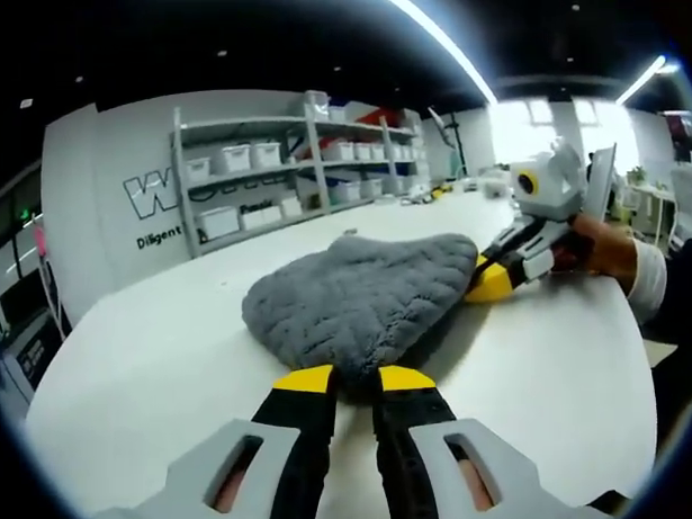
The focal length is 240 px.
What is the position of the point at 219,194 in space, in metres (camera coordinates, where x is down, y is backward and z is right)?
(-0.750, -2.409, -1.449)

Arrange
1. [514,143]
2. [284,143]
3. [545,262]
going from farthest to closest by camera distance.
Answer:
[514,143]
[284,143]
[545,262]

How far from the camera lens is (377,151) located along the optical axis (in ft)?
11.350

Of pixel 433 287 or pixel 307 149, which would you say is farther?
pixel 307 149

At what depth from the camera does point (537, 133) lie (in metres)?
3.592

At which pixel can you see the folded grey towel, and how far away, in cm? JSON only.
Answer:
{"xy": [362, 295], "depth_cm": 16.7}

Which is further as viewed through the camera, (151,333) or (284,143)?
(284,143)

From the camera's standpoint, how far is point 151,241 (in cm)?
185.5

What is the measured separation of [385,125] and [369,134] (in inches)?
14.25

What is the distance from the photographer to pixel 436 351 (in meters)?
0.165

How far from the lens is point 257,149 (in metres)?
2.022

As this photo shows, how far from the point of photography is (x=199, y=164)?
5.912 feet

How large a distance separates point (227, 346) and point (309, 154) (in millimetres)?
3405

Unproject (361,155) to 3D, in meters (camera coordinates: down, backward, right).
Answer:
(-1.487, -3.214, 0.222)

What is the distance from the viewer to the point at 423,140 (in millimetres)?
4749

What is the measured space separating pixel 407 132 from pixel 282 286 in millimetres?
4708

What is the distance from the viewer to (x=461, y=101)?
4.267m

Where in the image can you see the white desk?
(154, 363)

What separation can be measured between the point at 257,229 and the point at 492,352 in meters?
2.461
